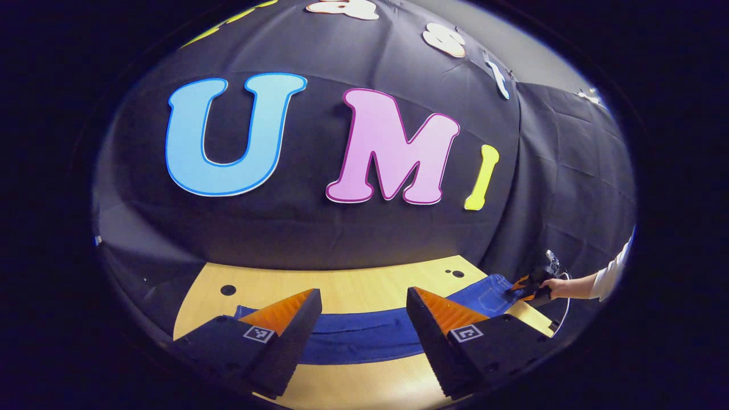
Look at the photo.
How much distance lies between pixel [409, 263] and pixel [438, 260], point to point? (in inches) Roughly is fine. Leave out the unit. 6
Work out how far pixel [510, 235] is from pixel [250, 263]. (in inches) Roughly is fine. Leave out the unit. 48
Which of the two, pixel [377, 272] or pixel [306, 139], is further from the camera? pixel [377, 272]
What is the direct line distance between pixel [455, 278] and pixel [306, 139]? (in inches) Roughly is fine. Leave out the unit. 30
